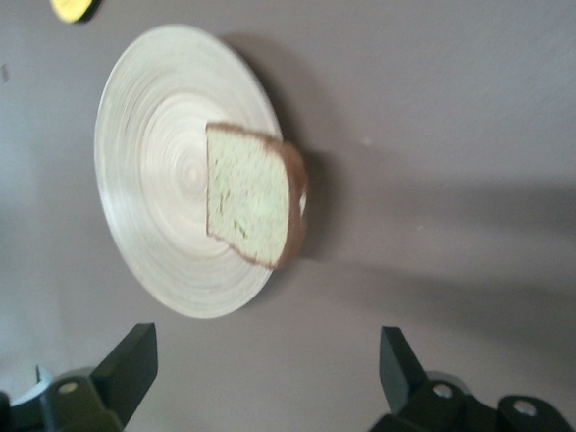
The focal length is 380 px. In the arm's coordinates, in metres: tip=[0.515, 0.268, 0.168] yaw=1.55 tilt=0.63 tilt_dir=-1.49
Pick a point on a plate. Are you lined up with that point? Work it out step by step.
Plate: pixel (157, 157)
Where the gripper would land if lowered straight down: (407, 241)
Gap right in the image ≈ -0.291 m
Gap up in the image ≈ 0.059 m
Image right, in the arm's axes = (cos(yaw), sin(yaw)) = (cos(1.55), sin(1.55)) = (0.021, 1.000)
Image up, in the arm's axes = (-sin(yaw), cos(yaw)) = (-1.000, 0.021)
Move = gap right × image right + gap up × image up = -0.291 × (0.021, 1.000) + 0.059 × (-1.000, 0.021) = (-0.065, -0.290) m
Target = tip + move = (0.515, 0.268) + (-0.065, -0.290) = (0.450, -0.022) m
Length of the move = √((-0.065)² + (-0.290)²) = 0.297 m
Lined up (within 0.02 m)? 0.297 ≥ 0.02, so no
